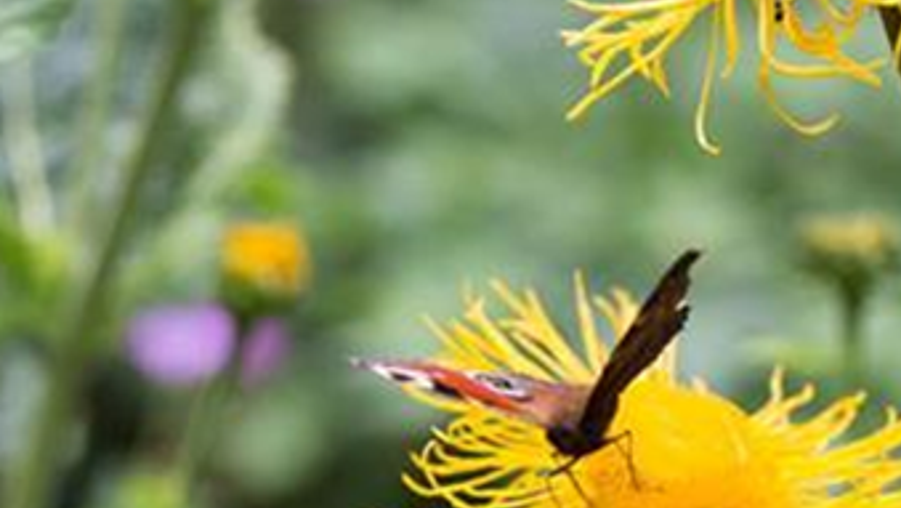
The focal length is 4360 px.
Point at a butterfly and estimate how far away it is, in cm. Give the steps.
Location: (554, 397)
Endpoints: (357, 365), (687, 320)
Size in the image = sqrt((687 - 357)**2 + (365 - 320)**2) = 333 px
True size ~ 3.9 cm
Distance from the camera = focal length * true size / size in the image = 4360 * 3.9 / 333 = 51.1 cm
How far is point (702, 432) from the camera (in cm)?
52.4
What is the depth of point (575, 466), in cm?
52.0
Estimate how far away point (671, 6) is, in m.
0.538
